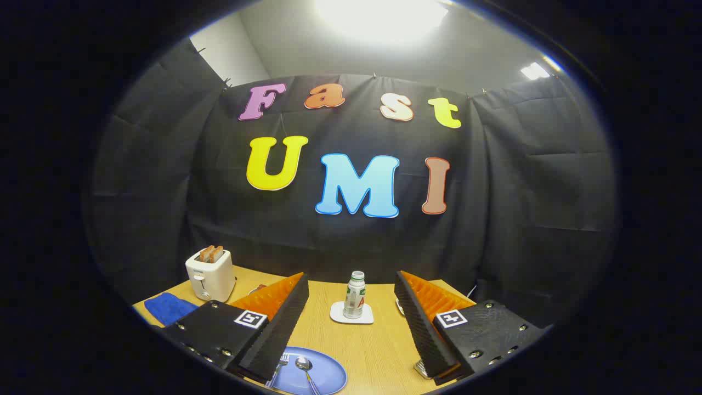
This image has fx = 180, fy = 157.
* **the white coaster at pixel (337, 314) distance to camera:** 47cm
* **the white toaster at pixel (209, 273) distance to camera:** 36cm
* **the spot at (454, 242) distance to camera:** 75cm
